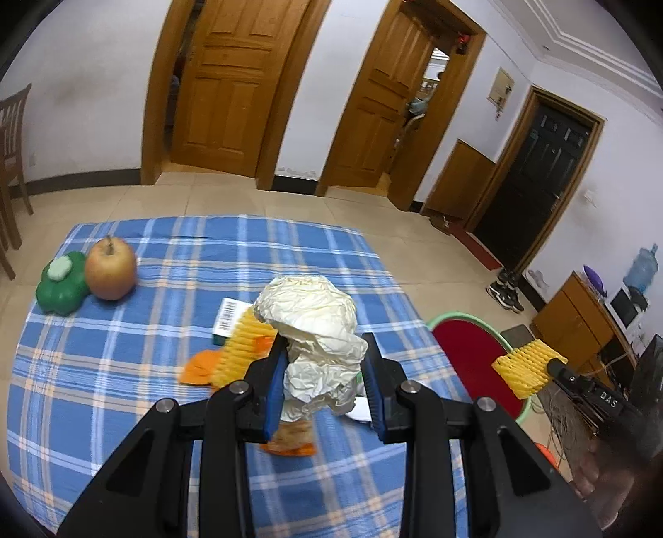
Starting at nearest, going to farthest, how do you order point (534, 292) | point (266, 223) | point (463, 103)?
1. point (266, 223)
2. point (463, 103)
3. point (534, 292)

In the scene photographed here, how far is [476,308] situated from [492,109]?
6.430 feet

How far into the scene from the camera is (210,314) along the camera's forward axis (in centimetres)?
25.4

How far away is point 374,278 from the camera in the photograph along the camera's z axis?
1.306 ft

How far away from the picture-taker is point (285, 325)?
0.096m

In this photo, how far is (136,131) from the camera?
1.095 m

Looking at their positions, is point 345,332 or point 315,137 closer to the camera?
point 345,332

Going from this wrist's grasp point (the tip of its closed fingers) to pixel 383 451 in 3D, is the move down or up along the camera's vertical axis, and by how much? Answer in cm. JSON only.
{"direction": "down", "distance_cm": 13.4}

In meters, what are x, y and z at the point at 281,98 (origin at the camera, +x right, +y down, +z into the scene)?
(-0.303, -1.143, 1.354)

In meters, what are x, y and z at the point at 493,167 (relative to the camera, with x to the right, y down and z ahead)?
(1.824, -1.178, 2.208)

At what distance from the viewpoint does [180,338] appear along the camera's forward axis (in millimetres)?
219

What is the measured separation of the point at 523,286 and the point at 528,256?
30.2 cm

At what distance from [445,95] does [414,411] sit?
2.466 meters

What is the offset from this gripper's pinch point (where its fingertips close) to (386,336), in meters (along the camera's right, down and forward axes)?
(0.074, 0.045, 0.184)

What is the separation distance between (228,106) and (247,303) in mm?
1876

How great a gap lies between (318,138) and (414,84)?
126.4cm

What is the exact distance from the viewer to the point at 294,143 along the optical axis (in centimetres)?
160.3

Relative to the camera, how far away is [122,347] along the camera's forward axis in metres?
0.182

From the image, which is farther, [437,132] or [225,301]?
[437,132]

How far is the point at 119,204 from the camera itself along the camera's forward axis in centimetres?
115.2

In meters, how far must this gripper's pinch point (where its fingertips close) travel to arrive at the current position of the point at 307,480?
0.140

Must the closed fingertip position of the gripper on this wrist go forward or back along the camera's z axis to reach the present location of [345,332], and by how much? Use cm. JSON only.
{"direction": "back", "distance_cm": 3.2}

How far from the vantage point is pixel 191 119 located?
1.503m

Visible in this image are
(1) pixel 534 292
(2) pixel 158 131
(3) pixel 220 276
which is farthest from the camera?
(1) pixel 534 292

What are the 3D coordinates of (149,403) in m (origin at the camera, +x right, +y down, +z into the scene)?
(-0.155, 0.112, 0.159)

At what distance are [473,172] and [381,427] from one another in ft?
9.342

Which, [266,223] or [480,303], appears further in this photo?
[480,303]
